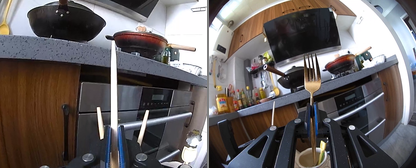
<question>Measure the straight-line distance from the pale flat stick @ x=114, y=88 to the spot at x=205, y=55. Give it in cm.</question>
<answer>Approximately 113.7 cm</answer>
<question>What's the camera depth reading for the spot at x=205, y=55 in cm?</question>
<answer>Approximately 90.7 cm</answer>
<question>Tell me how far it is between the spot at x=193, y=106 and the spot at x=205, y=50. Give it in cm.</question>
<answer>Approximately 58.3 cm</answer>
